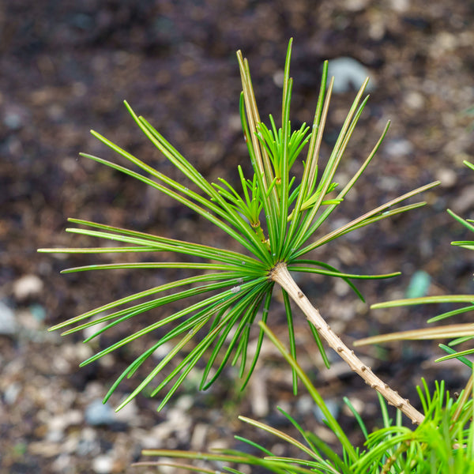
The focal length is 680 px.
Measure the straight-line distance from the main stem at <340, 346> to the point at <281, 204>. Round it.
=> It comes to 7cm.
How far away does the main stem at <340, 346> sit from the point where this was shot? Round it.
=> Estimated at 26cm.
Give me the depth of the point at <281, 204>. Round it.
=> It's about 29cm away.
What's the camera's distance to the point at <294, 250>? Round it.
=> The camera is 29cm from the point at <294, 250>.
The point at <265, 276> is how far from the camera? Round it.
=> Roughly 29cm from the viewpoint.
Could you estimate how far the point at <234, 288> is from the camera? Round it.
=> Somewhere near 28cm.
